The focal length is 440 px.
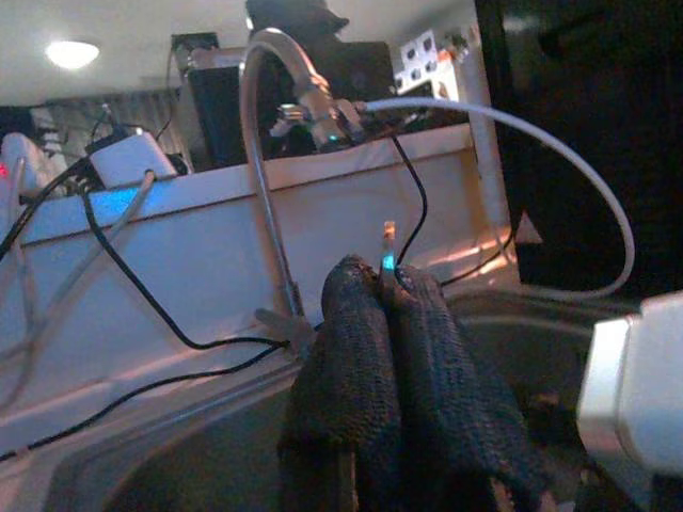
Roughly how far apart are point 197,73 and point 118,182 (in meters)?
0.24

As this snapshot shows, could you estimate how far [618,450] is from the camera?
0.10m

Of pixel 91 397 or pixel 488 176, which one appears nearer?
pixel 91 397

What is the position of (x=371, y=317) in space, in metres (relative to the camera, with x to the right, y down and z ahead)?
(0.005, 0.010, 0.072)

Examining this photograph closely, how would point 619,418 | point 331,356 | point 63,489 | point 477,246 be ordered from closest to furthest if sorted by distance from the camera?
point 331,356
point 619,418
point 63,489
point 477,246

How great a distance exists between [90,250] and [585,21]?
1.803ft

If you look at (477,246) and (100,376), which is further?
(477,246)

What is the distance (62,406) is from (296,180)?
13.88 inches

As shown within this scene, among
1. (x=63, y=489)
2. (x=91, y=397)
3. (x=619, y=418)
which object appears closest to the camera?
(x=619, y=418)

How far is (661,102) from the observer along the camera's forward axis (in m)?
0.39

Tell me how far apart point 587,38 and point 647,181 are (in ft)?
0.50

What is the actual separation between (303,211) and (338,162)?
0.08m

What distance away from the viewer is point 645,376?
0.317 ft

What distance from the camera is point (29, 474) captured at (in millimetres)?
388

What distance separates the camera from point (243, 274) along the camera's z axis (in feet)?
1.72

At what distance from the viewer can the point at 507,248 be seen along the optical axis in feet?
2.00

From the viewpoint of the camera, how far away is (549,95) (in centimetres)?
47.1

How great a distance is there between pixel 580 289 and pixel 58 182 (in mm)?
577

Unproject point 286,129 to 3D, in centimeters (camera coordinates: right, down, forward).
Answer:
(-4.4, -9.7, 32.6)

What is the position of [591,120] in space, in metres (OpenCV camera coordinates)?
(0.256, -0.142, 0.440)

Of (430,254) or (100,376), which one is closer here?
(100,376)

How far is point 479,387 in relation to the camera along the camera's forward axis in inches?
2.40

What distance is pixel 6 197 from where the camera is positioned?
0.41m
